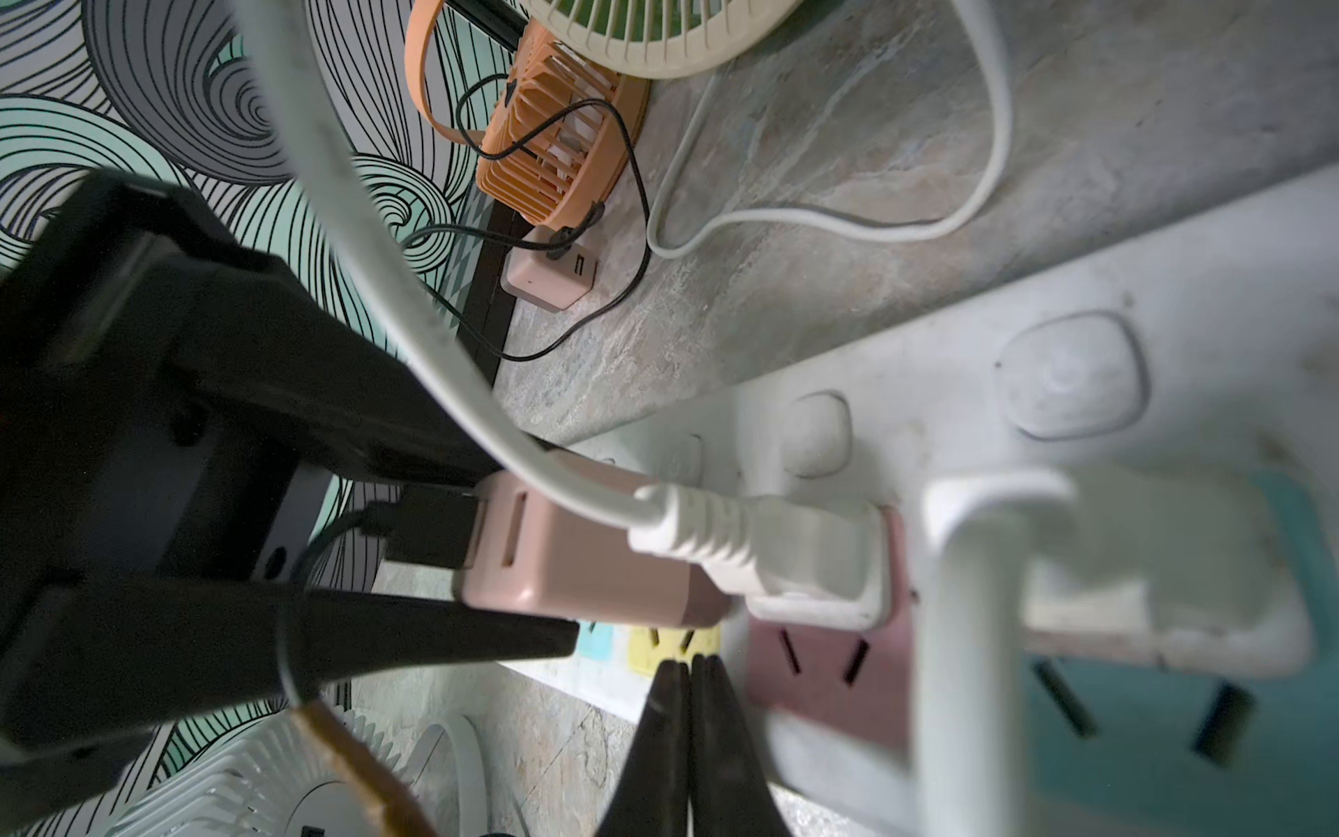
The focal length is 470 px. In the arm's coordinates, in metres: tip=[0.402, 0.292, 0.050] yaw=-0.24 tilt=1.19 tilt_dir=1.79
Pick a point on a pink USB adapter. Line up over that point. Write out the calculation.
Pink USB adapter: pixel (579, 558)
Going straight down, the gripper lands at: (729, 682)
Offset right in the picture: about 0.004 m
Offset up in the picture: about 0.016 m
Picture right, in the arm's axes = (cos(yaw), sin(yaw)) = (cos(-0.24), sin(-0.24)) = (0.971, -0.238)
Picture up, in the arm's axes = (-sin(yaw), cos(yaw)) = (0.238, 0.971)
Move = offset right * picture right + offset up * picture up = 0.004 * (0.971, -0.238) + 0.016 * (0.238, 0.971) = (0.008, 0.015) m
Goal = tip + move = (0.402, 0.292) + (0.008, 0.015) = (0.410, 0.307) m
Distance to move = sqrt(0.008^2 + 0.015^2) = 0.017 m
Lined up before moving (within 0.02 m)? 0.017 < 0.02, so yes
